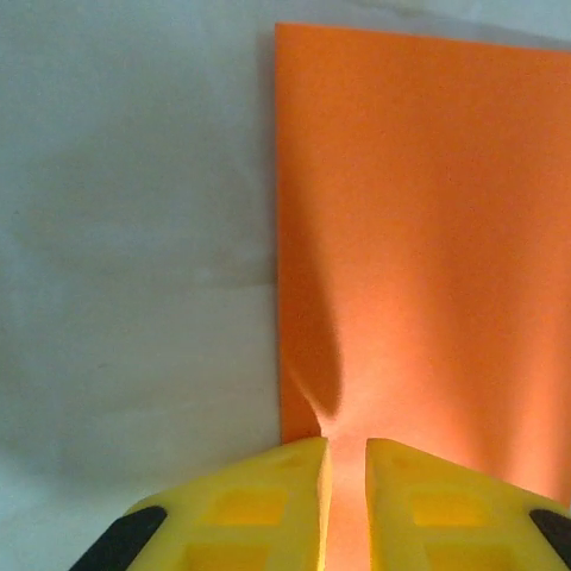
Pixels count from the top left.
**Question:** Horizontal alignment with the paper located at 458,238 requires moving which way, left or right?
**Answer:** Right.

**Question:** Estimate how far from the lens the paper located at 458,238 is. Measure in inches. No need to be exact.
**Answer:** Approximately 4 inches.

